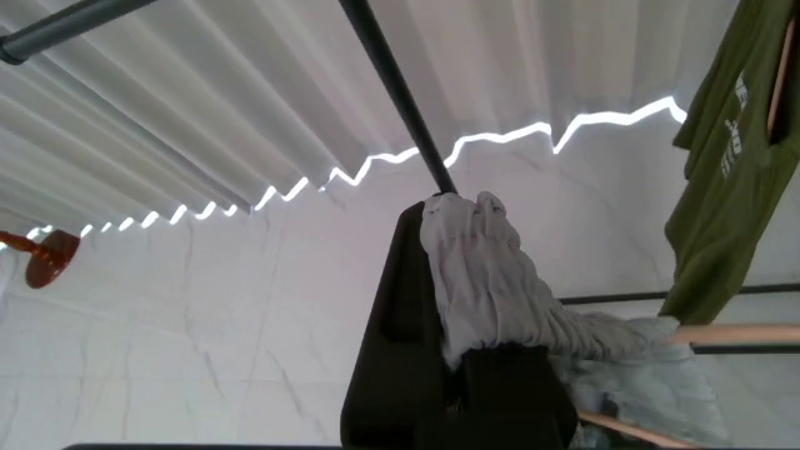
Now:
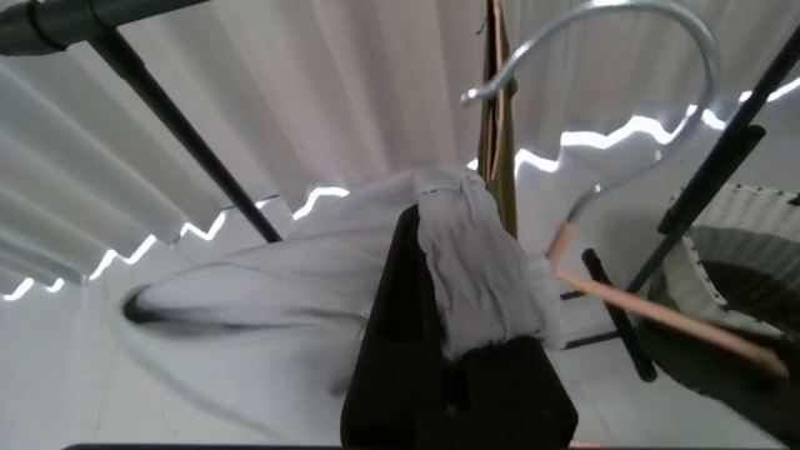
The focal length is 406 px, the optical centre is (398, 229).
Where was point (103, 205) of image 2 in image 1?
[269, 145]
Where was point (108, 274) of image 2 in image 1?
[268, 207]
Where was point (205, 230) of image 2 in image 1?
[352, 176]
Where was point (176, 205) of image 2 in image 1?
[329, 150]
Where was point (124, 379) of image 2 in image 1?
[278, 302]
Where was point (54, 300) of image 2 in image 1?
[230, 224]
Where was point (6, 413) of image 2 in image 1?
[195, 311]
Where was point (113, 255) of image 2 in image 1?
[273, 191]
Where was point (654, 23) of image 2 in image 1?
out of view
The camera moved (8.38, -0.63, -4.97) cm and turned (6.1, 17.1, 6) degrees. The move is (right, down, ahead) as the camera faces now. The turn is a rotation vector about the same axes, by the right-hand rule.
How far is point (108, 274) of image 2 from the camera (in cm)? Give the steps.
Match in image 1: (268, 207)
Lens distortion: small
With the camera's turn undone = (268, 207) rotated by (-6.1, -17.1, -6) degrees = (115, 274)
Parallax in x = 115 - 108 = 7 px, too small to triangulate
Depth ~ 160.9 cm
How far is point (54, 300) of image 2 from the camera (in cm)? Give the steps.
Match in image 1: (230, 224)
Lens distortion: too large to triangulate
Depth ~ 158.2 cm
